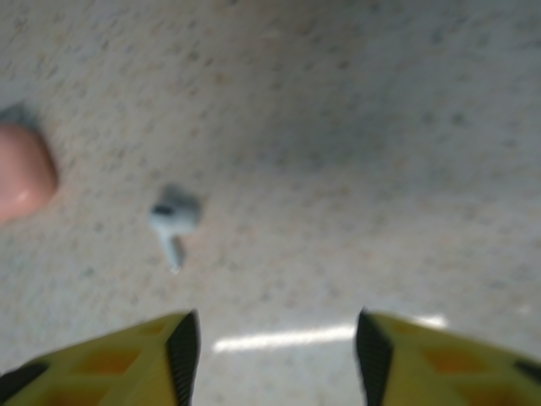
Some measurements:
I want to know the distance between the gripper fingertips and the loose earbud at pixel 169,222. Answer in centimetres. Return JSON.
{"result_cm": 7.6}

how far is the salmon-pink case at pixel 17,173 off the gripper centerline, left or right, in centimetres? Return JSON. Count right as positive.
{"right_cm": -12.1}

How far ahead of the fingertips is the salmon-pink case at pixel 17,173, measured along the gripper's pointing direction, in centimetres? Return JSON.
{"result_cm": 7.6}

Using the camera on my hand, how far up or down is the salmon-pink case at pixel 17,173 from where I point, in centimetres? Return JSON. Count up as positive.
{"up_cm": 1.8}

